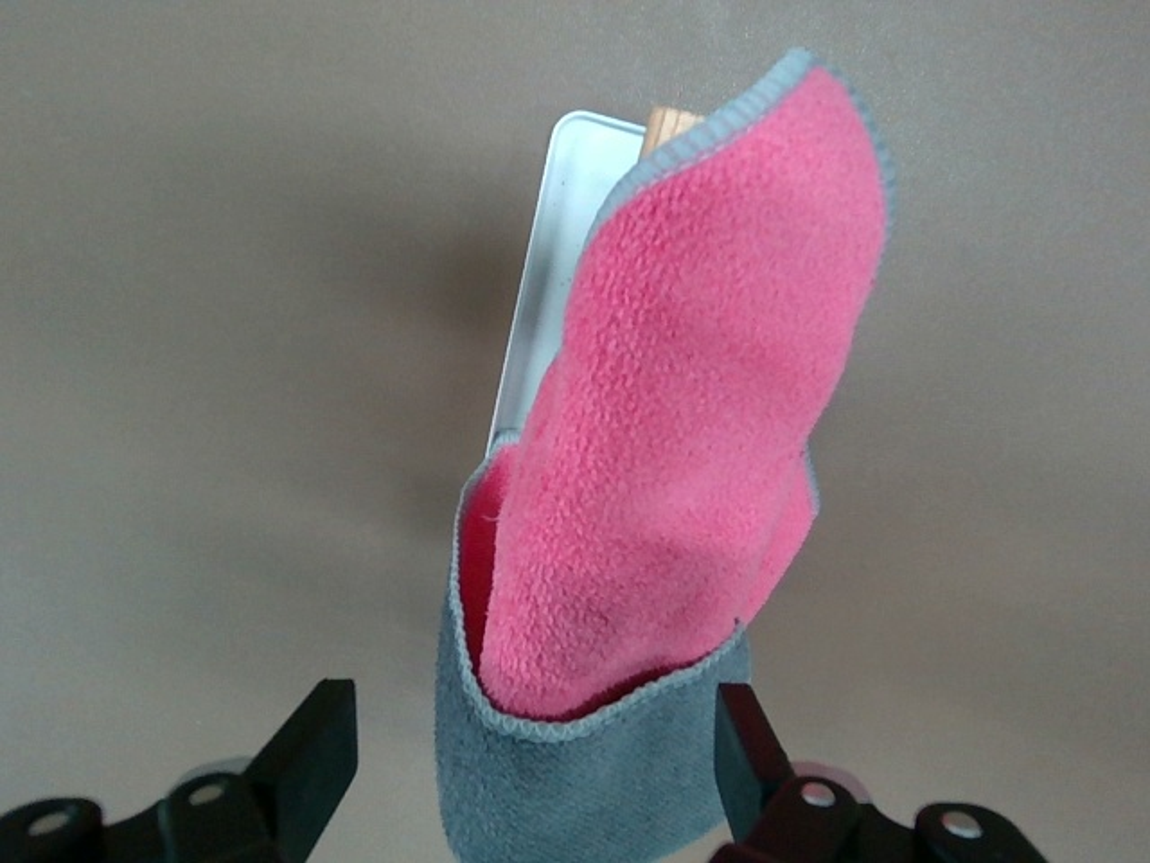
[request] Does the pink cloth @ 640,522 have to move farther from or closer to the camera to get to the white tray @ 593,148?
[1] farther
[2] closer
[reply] [1]
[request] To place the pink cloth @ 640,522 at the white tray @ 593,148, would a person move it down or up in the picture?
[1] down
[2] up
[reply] [2]
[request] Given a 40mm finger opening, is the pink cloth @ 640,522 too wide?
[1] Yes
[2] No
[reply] [1]
